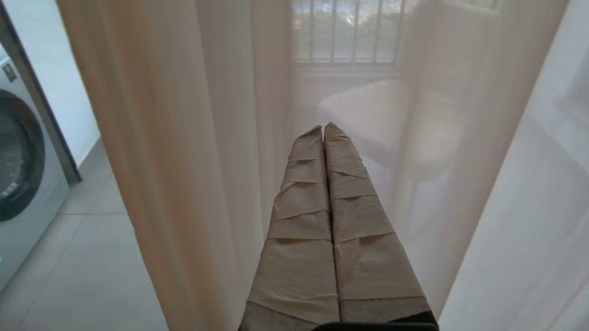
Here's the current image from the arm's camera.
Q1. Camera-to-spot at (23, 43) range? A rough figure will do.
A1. Depth: 1.4 m.

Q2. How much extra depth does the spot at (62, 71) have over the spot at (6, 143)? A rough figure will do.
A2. About 0.3 m further away.

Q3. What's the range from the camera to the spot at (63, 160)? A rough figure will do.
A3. Roughly 1.6 m.

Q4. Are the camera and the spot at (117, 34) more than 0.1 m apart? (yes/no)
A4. yes

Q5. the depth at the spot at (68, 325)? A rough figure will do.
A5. 1.2 m or so.

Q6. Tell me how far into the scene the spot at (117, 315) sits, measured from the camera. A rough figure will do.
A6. I'd say 1.2 m.

